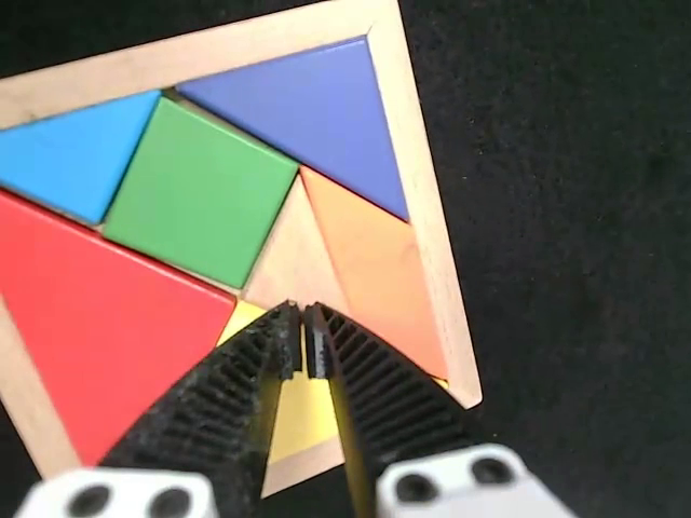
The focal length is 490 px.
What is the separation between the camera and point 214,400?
0.095 m

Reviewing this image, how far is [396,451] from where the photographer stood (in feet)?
0.276

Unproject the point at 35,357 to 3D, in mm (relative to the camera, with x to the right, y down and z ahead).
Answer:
(-74, 26, 120)

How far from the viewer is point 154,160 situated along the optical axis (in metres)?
0.118

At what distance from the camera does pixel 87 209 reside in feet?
0.381

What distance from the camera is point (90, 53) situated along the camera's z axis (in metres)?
0.116

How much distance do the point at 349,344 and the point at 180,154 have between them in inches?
2.40

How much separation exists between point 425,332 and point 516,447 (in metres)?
0.065

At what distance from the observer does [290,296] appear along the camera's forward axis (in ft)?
0.451

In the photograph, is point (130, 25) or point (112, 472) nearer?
point (112, 472)

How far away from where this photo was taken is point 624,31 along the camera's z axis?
154 millimetres

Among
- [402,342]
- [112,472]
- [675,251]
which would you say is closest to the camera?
[112,472]

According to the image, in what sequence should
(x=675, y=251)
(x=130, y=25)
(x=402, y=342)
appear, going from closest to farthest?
(x=130, y=25), (x=402, y=342), (x=675, y=251)

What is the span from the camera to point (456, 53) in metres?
0.142

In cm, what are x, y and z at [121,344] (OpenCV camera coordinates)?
(-5.5, 2.4, 12.5)

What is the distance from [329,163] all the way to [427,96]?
37mm

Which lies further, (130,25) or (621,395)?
(621,395)

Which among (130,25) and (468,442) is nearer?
(468,442)

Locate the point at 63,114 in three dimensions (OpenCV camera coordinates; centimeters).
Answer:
(-6.3, -3.1, 11.2)

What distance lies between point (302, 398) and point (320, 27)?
0.101 m

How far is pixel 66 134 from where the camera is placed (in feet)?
0.368

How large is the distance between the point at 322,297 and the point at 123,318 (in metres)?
0.052

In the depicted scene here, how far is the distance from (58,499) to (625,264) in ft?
0.580
